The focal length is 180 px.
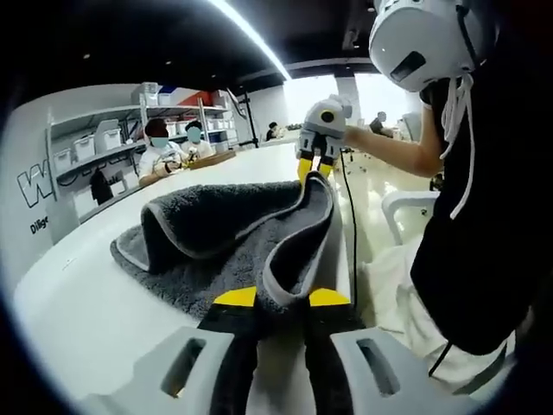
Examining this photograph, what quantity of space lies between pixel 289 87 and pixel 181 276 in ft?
19.719

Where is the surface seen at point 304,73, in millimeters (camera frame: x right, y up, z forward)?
(754, 4053, 4377)

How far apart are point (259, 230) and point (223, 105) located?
521.1cm

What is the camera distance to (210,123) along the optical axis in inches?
142.76

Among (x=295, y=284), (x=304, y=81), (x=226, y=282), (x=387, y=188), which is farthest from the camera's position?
(x=304, y=81)

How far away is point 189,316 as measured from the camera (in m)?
0.113

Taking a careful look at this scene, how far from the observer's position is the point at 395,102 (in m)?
3.953

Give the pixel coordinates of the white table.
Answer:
(77, 293)

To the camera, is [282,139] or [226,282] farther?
[282,139]

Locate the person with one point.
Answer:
[472, 216]

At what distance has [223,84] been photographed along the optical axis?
4077 mm

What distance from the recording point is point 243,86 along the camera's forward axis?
455.7 centimetres

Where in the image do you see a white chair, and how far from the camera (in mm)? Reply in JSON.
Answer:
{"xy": [405, 203], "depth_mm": 427}

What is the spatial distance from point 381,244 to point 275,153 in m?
1.141

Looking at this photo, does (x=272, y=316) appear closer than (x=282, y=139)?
Yes

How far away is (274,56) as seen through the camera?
112.64 inches

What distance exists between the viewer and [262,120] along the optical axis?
17.510 feet

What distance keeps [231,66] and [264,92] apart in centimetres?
197.8

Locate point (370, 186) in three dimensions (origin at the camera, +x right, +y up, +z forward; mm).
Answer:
(1425, 336, 2610)

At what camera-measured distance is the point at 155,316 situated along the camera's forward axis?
0.118m
